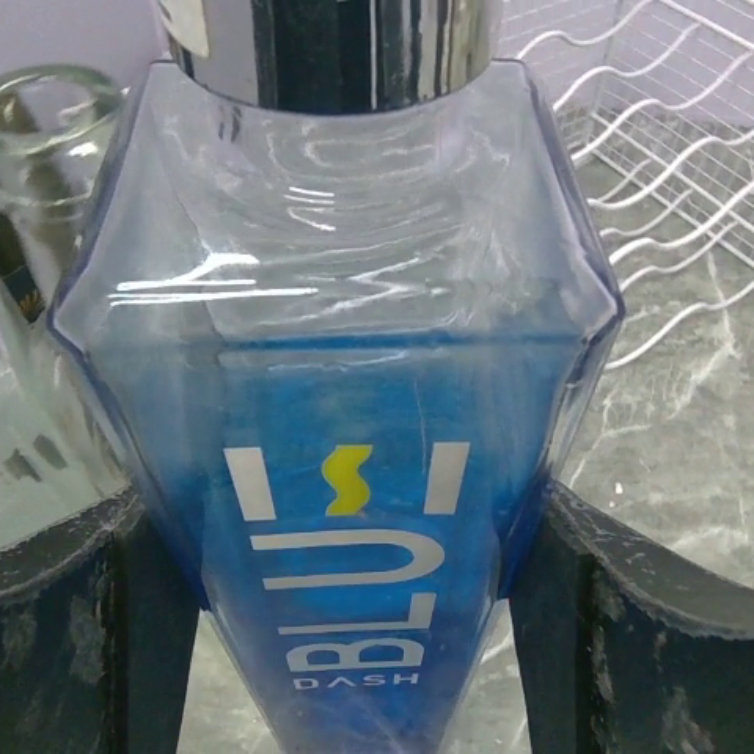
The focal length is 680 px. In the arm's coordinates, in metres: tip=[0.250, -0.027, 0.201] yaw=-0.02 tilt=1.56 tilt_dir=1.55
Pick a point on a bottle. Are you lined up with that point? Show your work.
Bottle: at (336, 314)
Spot straight below the gripper: (360, 692)
Offset right in the image ≈ -0.002 m
Offset up in the image ≈ -0.030 m, after correcting for the viewing angle (in raw pixels, the point is above the landing spot)
Image right, in the arm's axes = (cos(yaw), sin(yaw)) = (cos(-0.02), sin(-0.02)) = (1.000, -0.020)
Image up, in the arm's axes = (-sin(yaw), cos(yaw)) = (0.020, 1.000)
Move = offset right × image right + offset up × image up = -0.002 × (1.000, -0.020) + (-0.030) × (0.020, 1.000) = (-0.003, -0.030) m
Target = tip + move = (0.250, -0.027) + (-0.003, -0.030) = (0.247, -0.057) m
Length of the move = √((-0.003)² + (-0.030)²) = 0.030 m
Lined up (within 0.02 m)? 0.030 ≥ 0.02, so no
